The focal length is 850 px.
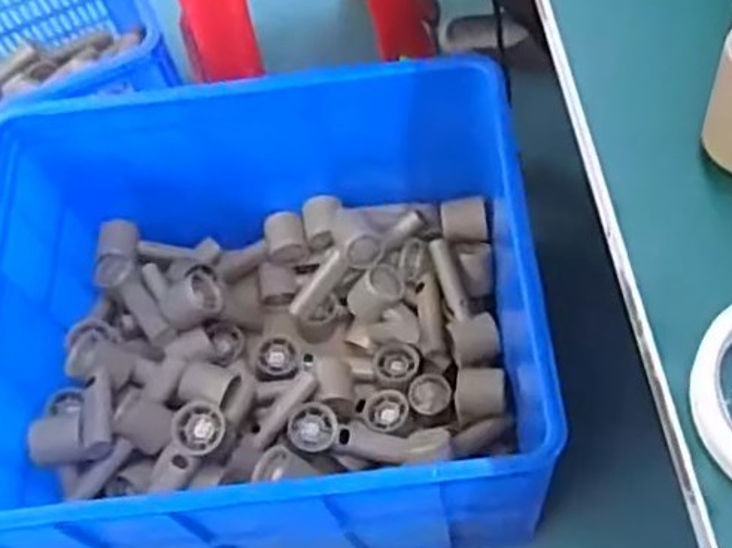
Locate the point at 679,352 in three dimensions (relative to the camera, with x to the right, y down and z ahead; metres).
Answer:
(0.137, 0.034, 0.363)

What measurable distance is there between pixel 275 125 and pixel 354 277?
0.220 m

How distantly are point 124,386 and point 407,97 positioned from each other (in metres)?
0.475

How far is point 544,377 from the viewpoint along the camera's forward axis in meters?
0.759

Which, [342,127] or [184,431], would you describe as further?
[342,127]

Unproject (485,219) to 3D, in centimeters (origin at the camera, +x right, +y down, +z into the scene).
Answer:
(14.9, -6.8, 104.4)

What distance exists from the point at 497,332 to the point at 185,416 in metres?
0.370

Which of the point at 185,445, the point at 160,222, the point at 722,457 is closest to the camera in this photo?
the point at 722,457

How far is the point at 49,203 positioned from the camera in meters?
1.053

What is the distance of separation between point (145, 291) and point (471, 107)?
471mm

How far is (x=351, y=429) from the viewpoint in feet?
3.324

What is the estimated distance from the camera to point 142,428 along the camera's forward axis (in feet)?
3.213

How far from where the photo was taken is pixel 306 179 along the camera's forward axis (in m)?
1.170

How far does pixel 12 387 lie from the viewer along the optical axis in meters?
0.936

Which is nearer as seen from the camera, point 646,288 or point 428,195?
point 646,288

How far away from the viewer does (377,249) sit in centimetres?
105.5

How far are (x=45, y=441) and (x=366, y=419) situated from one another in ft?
1.181

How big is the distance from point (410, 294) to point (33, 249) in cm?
44.6

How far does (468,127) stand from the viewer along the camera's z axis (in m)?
0.994

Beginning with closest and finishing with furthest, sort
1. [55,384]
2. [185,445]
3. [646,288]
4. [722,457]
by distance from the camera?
[722,457], [646,288], [185,445], [55,384]

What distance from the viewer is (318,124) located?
1.085 meters

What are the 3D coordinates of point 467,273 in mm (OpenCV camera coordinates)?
(128, -1, 1058)
